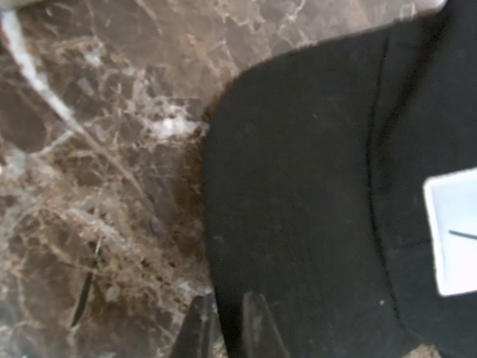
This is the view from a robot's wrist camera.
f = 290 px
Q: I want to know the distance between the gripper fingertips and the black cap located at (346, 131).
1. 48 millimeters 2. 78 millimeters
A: 2
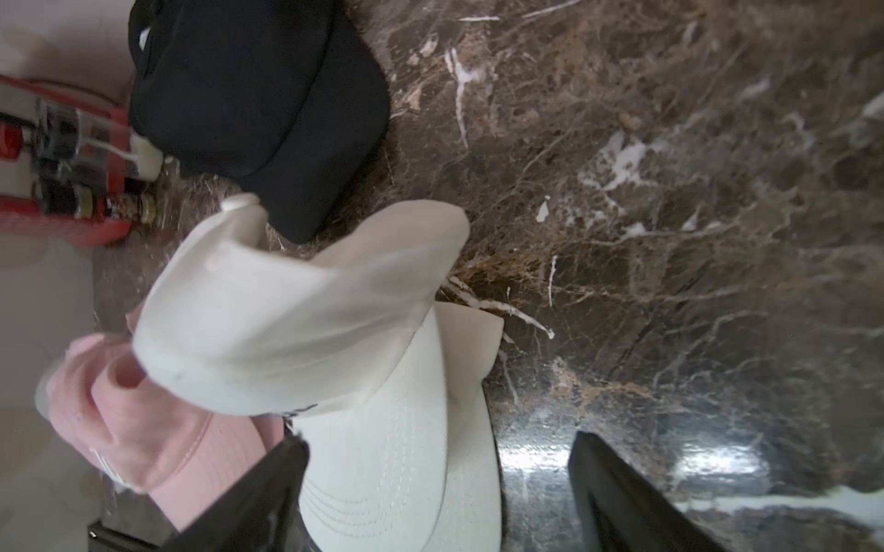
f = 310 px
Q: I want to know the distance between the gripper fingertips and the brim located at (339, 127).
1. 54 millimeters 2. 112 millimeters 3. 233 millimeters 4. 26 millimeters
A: 3
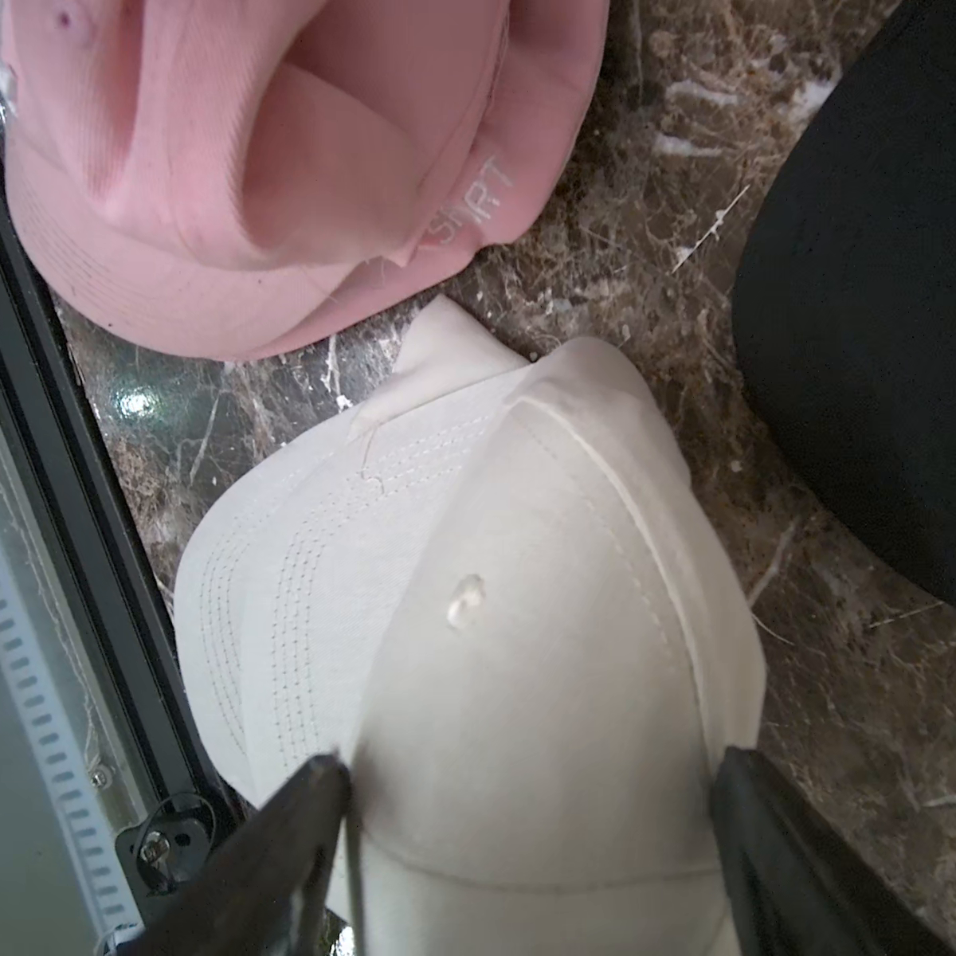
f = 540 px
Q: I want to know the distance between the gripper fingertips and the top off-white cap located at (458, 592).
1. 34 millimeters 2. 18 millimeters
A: 1
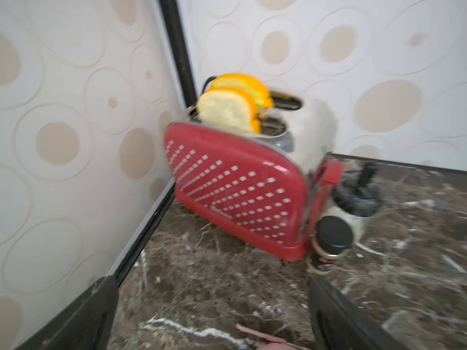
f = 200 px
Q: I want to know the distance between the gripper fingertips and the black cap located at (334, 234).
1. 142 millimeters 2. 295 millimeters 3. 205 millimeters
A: 3
